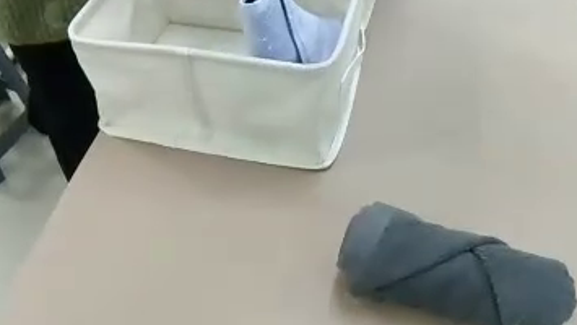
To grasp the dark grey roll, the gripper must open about 7.6 cm.
